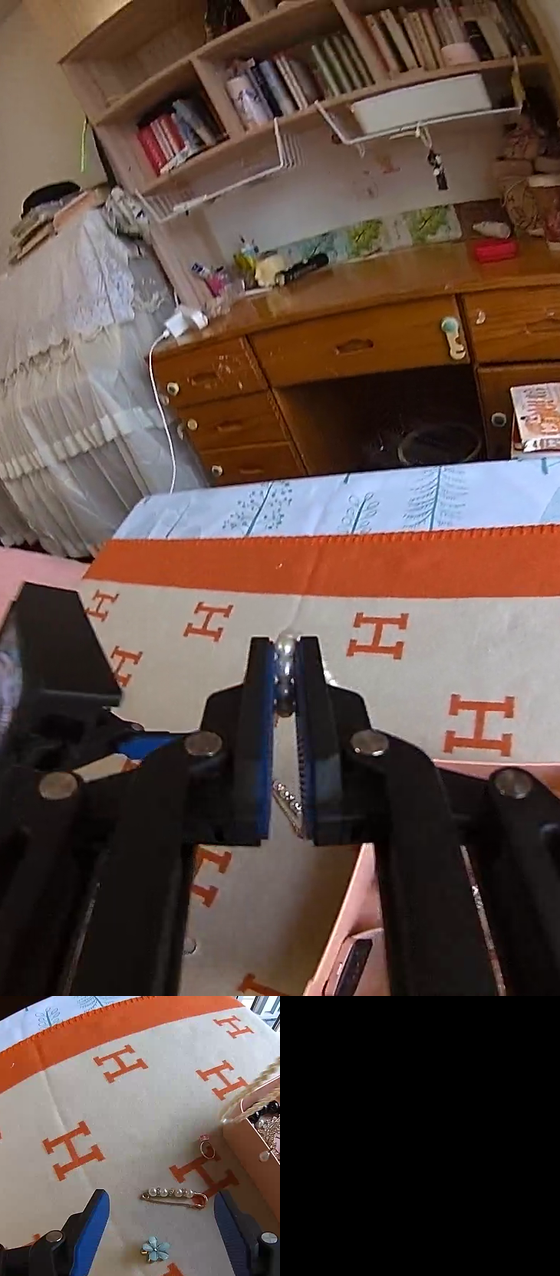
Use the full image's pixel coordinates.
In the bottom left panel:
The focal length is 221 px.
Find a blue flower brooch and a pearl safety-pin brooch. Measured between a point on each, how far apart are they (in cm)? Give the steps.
Blue flower brooch: pixel (155, 1249), depth ~ 15.2 cm
Pearl safety-pin brooch: pixel (174, 1197), depth ~ 17.7 cm
Difference across the image ~ 3.8 cm
Depth difference = 17.7 - 15.2 = 2.5 cm
Straight-line distance = sqrt(difference across the image**2 + depth difference**2) = sqrt(3.8**2 + 2.5**2) = 4.5 cm
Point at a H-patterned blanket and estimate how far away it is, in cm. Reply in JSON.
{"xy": [75, 1096], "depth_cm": 20.7}
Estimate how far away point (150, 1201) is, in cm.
17.4
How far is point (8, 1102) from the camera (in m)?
0.20
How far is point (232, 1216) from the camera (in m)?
0.09
